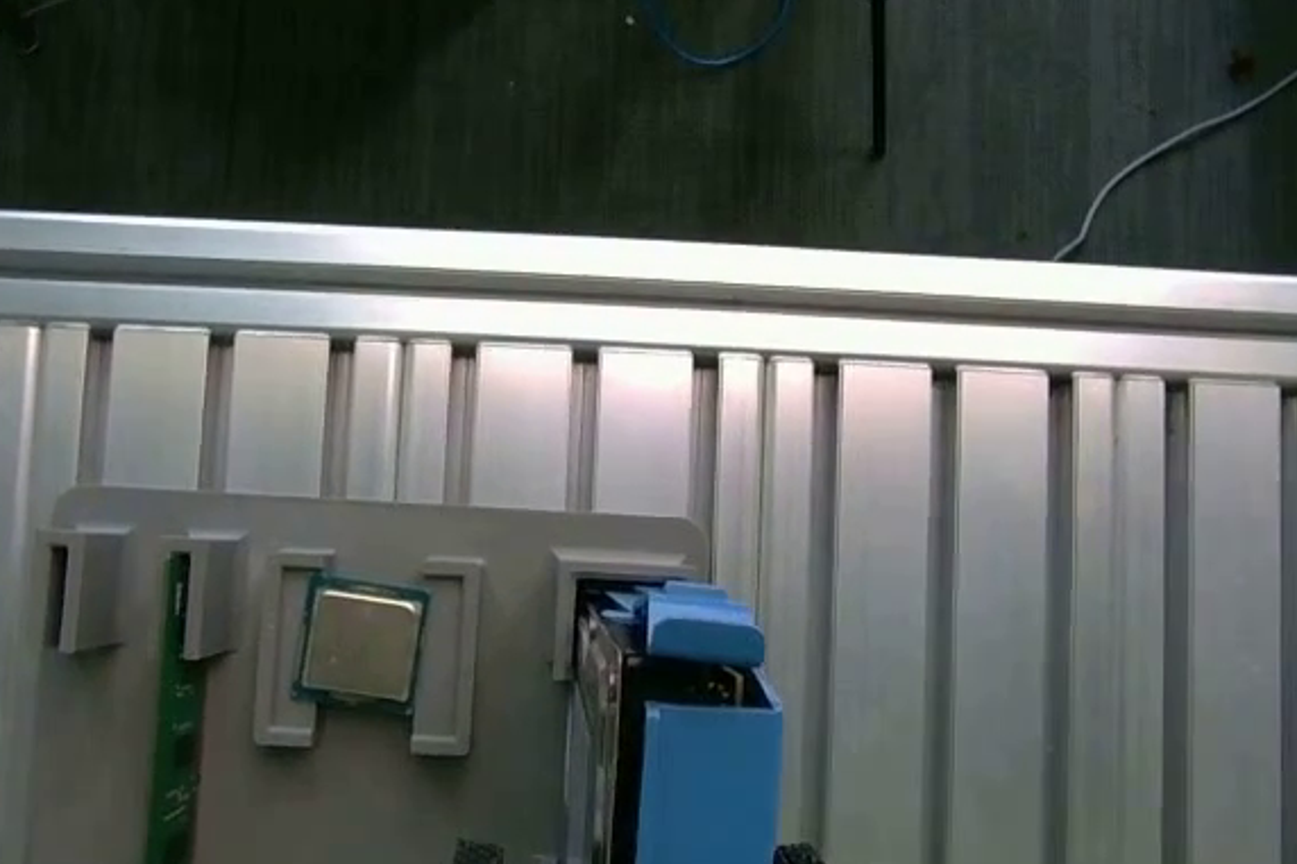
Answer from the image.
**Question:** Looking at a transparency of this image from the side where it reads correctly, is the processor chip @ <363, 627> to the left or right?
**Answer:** Left.

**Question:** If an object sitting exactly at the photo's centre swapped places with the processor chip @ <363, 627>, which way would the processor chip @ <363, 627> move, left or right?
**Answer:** Right.

